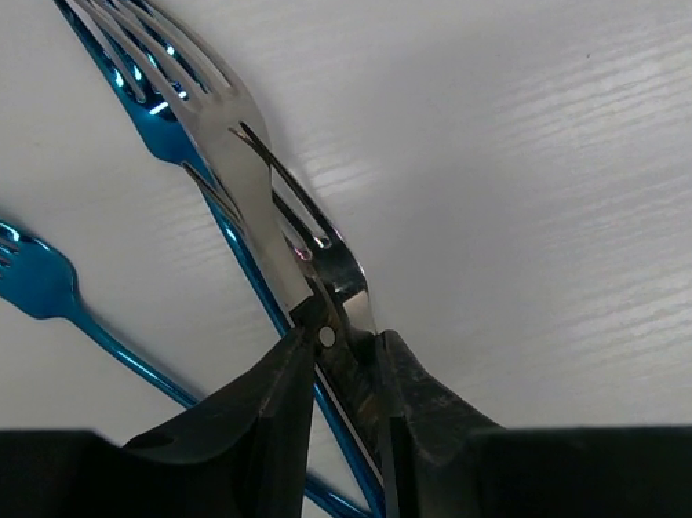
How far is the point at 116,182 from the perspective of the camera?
0.17m

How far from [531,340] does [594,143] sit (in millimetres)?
62

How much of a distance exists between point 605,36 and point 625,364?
98mm

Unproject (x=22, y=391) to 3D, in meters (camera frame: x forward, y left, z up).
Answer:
(0.184, 0.109, -0.045)

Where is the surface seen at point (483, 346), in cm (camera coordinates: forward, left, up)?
(16.8, -4.3, -2.8)

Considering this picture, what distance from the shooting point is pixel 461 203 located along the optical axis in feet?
0.53

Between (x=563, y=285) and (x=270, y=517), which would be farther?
(x=563, y=285)

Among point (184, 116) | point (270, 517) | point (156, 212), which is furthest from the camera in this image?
point (156, 212)

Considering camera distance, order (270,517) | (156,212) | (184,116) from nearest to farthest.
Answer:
(270,517), (184,116), (156,212)

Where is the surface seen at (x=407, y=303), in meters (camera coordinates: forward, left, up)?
(0.167, -0.019, -0.014)

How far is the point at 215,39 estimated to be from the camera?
0.16 meters

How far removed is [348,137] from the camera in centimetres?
15.9

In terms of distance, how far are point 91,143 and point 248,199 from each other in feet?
0.18

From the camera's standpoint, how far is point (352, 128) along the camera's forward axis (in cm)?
15.9

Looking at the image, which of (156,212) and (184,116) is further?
(156,212)

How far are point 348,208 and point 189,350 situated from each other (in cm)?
6.9

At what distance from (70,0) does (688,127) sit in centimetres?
18.0

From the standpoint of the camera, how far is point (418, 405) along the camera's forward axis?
87 mm

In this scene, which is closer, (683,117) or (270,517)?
(270,517)

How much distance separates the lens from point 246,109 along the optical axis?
0.15 m

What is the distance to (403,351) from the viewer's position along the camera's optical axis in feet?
0.39

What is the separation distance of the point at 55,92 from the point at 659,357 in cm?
20.1

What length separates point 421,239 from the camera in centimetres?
16.3
